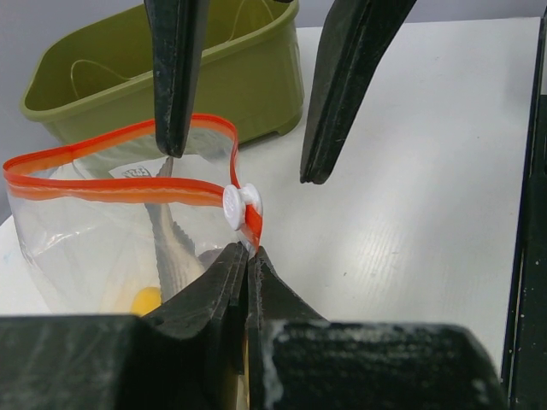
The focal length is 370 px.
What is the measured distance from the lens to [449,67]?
1.860 feet

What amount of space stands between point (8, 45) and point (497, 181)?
75.1 centimetres

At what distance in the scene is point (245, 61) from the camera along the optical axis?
45.0 cm

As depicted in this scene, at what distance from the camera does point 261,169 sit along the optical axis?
1.705 feet

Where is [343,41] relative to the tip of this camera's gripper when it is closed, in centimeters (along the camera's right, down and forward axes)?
(3.0, -6.6, -4.0)

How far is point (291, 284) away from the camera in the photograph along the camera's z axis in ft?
1.284

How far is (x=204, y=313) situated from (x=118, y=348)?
1.94 inches

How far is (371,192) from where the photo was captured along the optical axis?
0.446 metres

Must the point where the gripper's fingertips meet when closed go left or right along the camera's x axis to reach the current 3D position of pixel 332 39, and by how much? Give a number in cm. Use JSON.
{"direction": "right", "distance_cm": 2.9}

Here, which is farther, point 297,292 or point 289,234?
point 289,234

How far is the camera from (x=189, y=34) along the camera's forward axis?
0.340 feet

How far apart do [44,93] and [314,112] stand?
531mm

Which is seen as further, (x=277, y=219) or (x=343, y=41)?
(x=277, y=219)

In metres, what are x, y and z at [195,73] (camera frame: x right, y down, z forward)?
(-0.025, -0.042, 0.117)

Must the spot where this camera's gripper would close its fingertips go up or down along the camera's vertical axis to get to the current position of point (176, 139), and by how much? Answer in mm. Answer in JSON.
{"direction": "up", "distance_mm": 39}

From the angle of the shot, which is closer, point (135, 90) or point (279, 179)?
point (135, 90)

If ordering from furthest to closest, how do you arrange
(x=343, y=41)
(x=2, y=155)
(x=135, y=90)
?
(x=2, y=155), (x=135, y=90), (x=343, y=41)

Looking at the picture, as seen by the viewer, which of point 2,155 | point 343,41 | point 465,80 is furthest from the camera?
point 2,155

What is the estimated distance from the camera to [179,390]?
0.052m

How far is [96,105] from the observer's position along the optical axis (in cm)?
42.9

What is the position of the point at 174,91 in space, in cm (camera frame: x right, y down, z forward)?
(-2.9, -3.3, 10.9)

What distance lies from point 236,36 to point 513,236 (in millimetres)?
543

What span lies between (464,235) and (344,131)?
0.321m

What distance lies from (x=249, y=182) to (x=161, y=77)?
0.400 meters

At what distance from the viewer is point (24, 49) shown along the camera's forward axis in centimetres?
62.1

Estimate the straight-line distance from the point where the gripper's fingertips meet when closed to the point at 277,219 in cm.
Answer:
30.5

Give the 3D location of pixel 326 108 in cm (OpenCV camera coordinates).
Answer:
(1.6, -3.0, 11.6)
